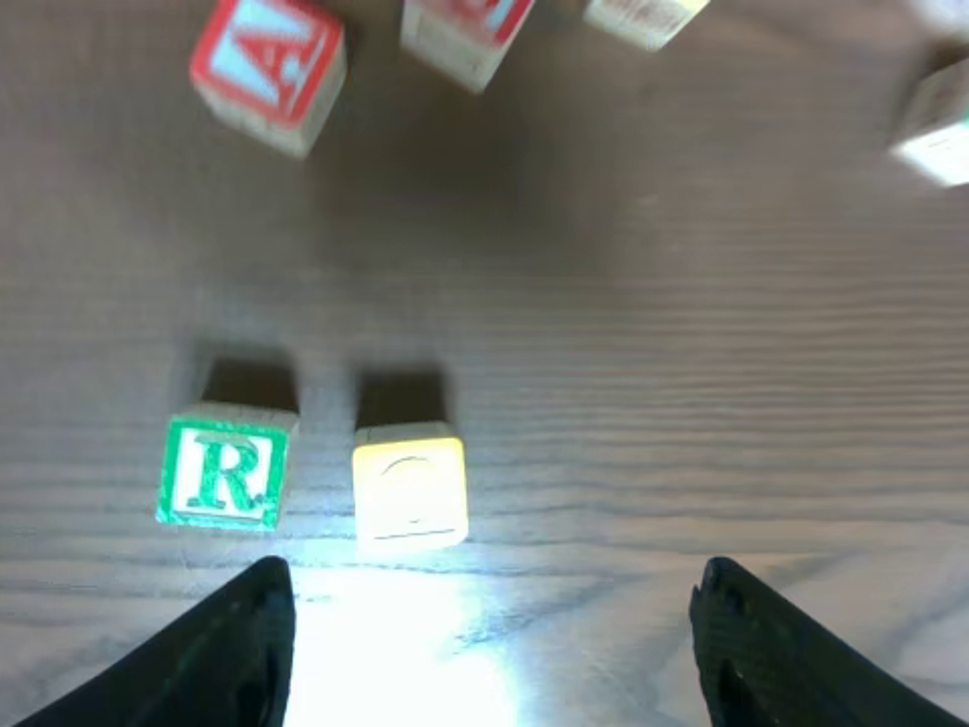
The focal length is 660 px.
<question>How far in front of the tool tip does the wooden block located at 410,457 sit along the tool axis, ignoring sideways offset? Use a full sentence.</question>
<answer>The along-axis distance from the fingertips to the wooden block located at 410,457 works out to 7.8 centimeters.</answer>
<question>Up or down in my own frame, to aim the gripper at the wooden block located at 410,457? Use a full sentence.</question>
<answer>To aim directly at the wooden block located at 410,457, the end effector must shift, in its own frame, down.</answer>
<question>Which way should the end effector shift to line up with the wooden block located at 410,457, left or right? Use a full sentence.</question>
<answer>From the hand's current position, the wooden block located at 410,457 is to the left.</answer>
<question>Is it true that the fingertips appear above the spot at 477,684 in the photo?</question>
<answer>Yes.</answer>
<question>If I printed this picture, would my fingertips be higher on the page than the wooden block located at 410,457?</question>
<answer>No.</answer>
